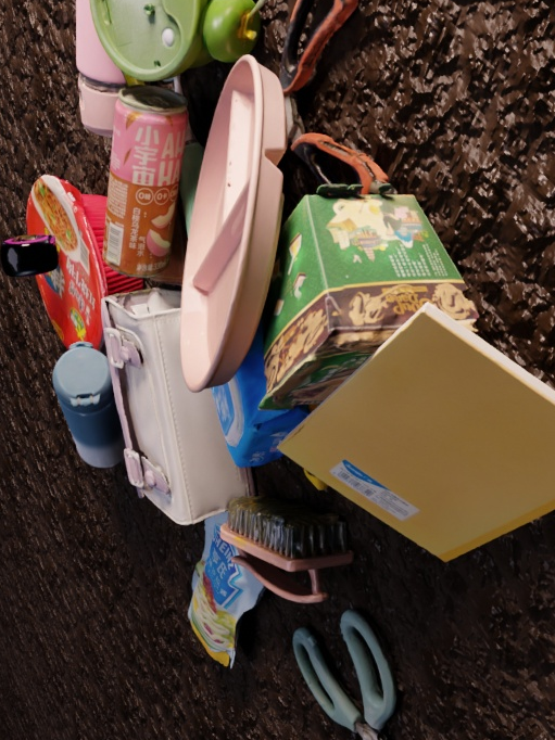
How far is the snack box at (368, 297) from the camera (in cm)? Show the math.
Edges: (271, 315), (478, 315)
Actual size ~ 13.0 cm
Size in the image = 478 - 271 = 207 px
Focal length ~ 1000 px
Distance = focal length * actual size / size in the image = 1000 * 13.0 / 207 = 62.8 cm
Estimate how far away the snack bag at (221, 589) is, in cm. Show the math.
Edges: (227, 513), (199, 641)
Actual size ~ 13.0 cm
Size in the image = sqrt((227 - 199)**2 + (641 - 513)**2) = 131 px
Distance = focal length * actual size / size in the image = 1000 * 13.0 / 131 = 99.2 cm
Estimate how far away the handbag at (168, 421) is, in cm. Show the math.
Edges: (113, 294), (201, 521)
Actual size ~ 22.7 cm
Size in the image = sqrt((201 - 113)**2 + (521 - 294)**2) = 243 px
Distance = focal length * actual size / size in the image = 1000 * 22.7 / 243 = 93.4 cm
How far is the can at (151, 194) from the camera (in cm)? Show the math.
Edges: (154, 86), (135, 277)
Actual size ~ 15.6 cm
Size in the image = sqrt((154 - 135)**2 + (277 - 86)**2) = 192 px
Distance = focal length * actual size / size in the image = 1000 * 15.6 / 192 = 81.2 cm
